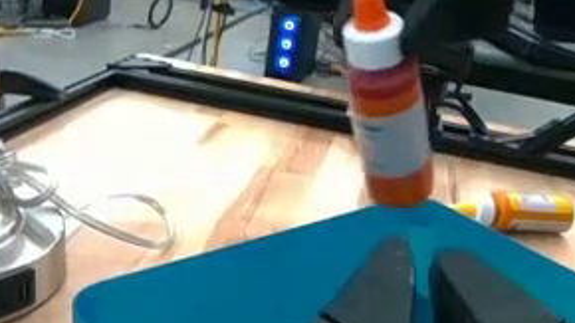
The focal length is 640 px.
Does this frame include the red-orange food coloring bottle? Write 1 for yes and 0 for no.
1

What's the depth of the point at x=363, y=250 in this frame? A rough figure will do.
42 centimetres

